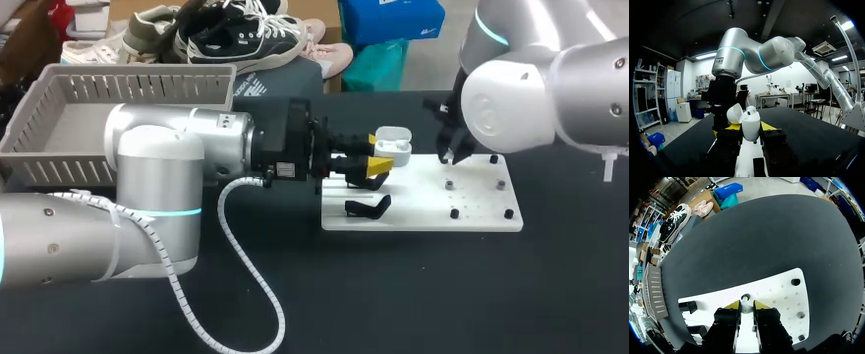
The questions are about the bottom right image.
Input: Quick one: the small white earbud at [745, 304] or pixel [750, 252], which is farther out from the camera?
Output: The farther one is pixel [750, 252].
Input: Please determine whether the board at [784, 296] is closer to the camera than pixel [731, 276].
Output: Yes
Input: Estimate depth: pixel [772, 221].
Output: Its depth is about 14.4 cm.
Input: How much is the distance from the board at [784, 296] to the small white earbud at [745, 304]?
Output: Best guess: 6.6 cm.
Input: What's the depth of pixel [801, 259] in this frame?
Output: Close to 12.3 cm.
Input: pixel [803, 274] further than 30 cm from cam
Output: No
